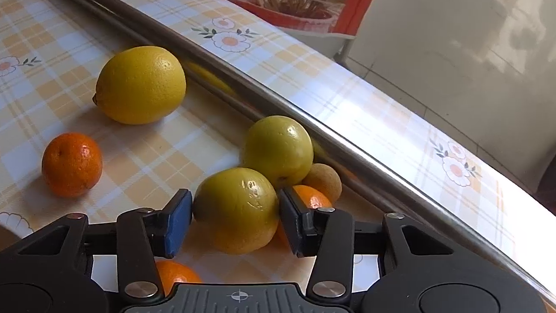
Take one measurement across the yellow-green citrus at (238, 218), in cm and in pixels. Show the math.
True size ≈ 4.5 cm
Opposite edges: (228, 169), (245, 253)
Size in the image = √((245 - 228)² + (253 - 169)²) = 86 px
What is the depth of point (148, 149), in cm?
21.5
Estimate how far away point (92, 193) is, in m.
0.183
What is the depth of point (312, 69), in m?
0.325
